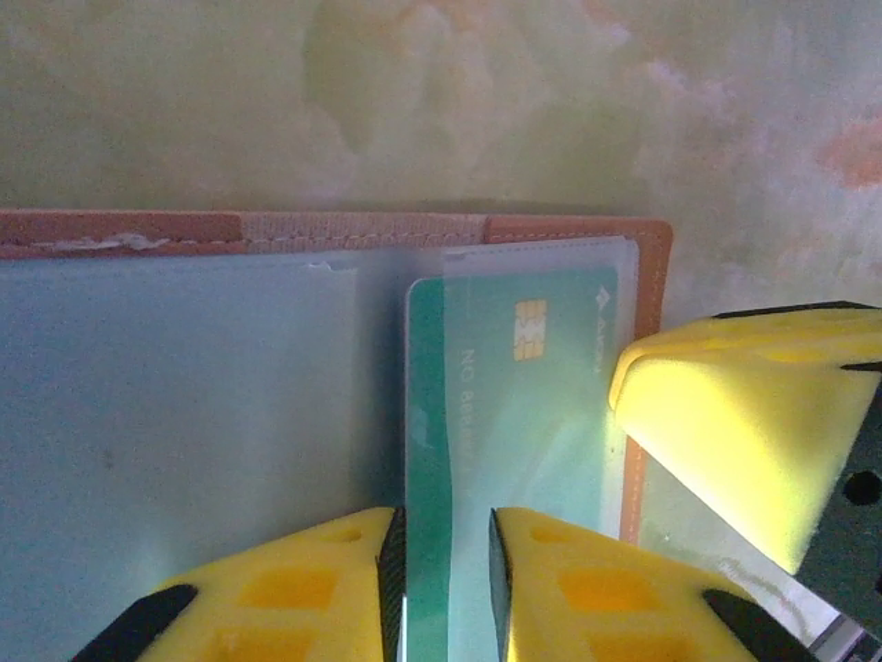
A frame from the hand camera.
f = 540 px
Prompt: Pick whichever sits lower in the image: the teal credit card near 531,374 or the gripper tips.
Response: The gripper tips

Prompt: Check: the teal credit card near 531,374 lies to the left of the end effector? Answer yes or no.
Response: No

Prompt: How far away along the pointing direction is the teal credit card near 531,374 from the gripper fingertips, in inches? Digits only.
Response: 0.7

